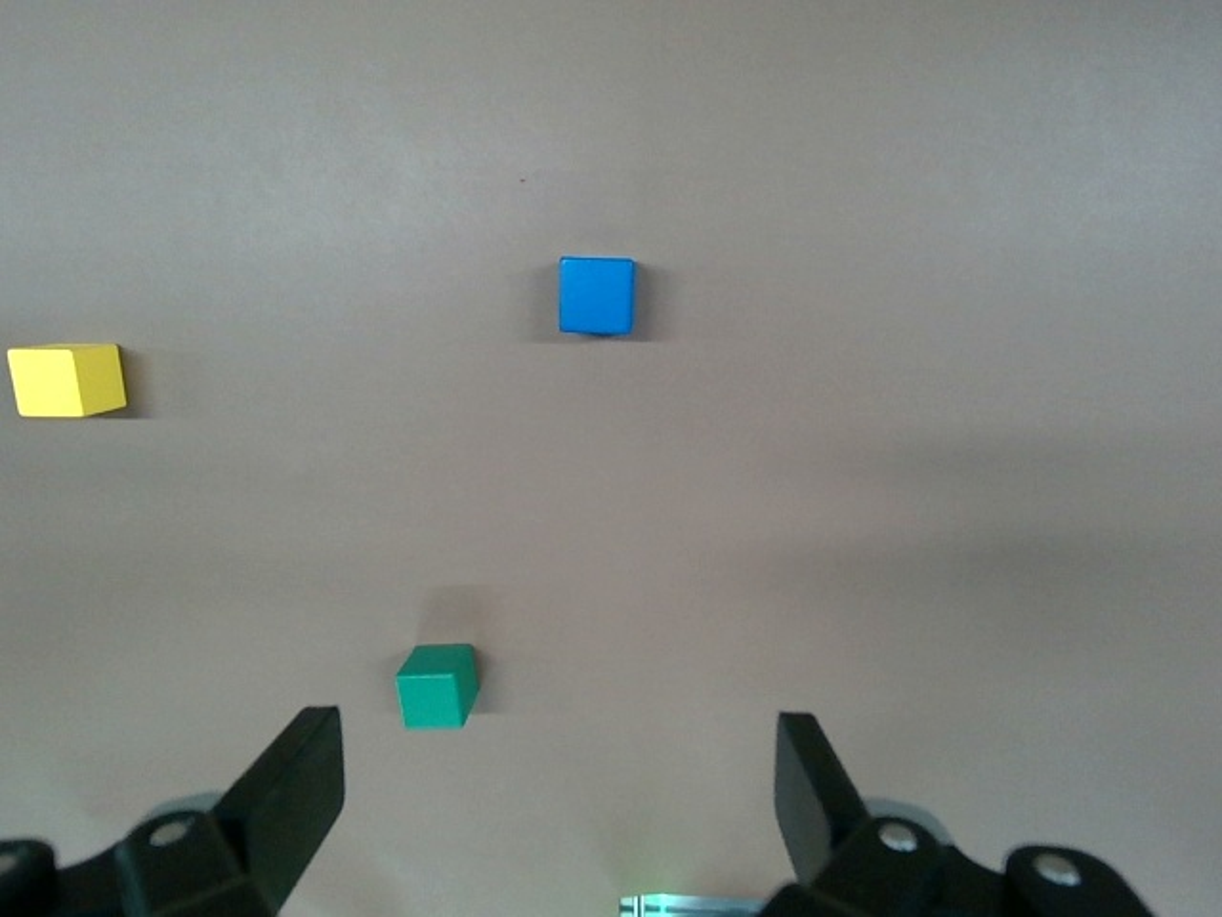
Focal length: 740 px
Suppose a detector swapped the horizontal pixel positions of the blue cube at [596, 297] and the yellow cube at [67, 379], with x growing rightward. Would the x-value it gives the blue cube at [596, 297] be too small or too large?
[A] too large
[B] too small
[B]
Suppose the blue cube at [596, 297] leans over sideways onto the yellow cube at [67, 379]. Which side of the blue cube at [596, 297] should be propped, left or right, camera's view?
[A] right
[B] left
[B]
